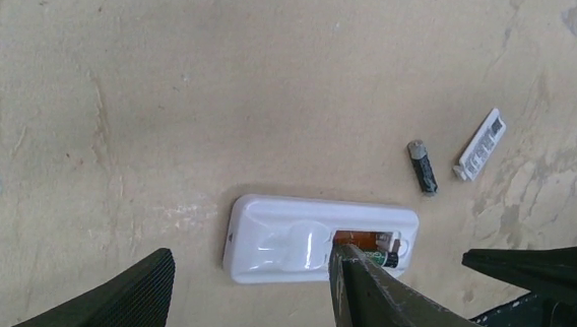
Of the two, point (91, 63) and point (260, 282), which one is farther back? Point (260, 282).
If you stretched a string from point (503, 69) straight to point (337, 219), how long would it be, in cm? 18.1 cm.
Hey, which is nearer the camera, point (503, 69) or point (215, 201)? Point (215, 201).
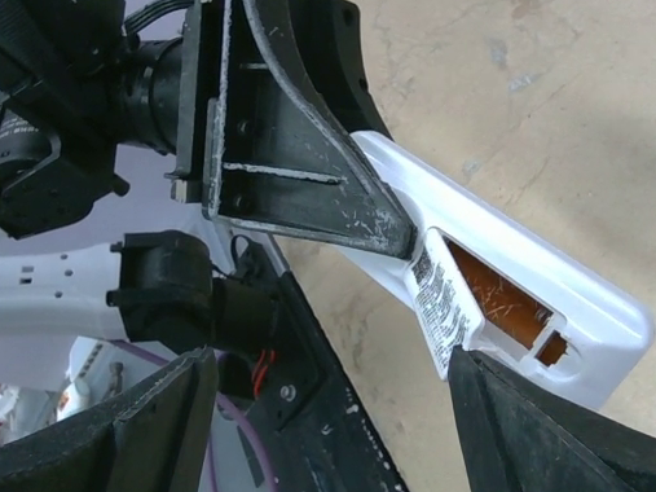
Of the two, point (92, 267) and point (338, 60), which one is farther back? Point (92, 267).
If you stretched a string from point (23, 216) straight to point (541, 157), how long would it be, in cm? 31.6 cm.
Hey, which is nearer the camera, point (20, 280) or point (258, 307)? Point (20, 280).
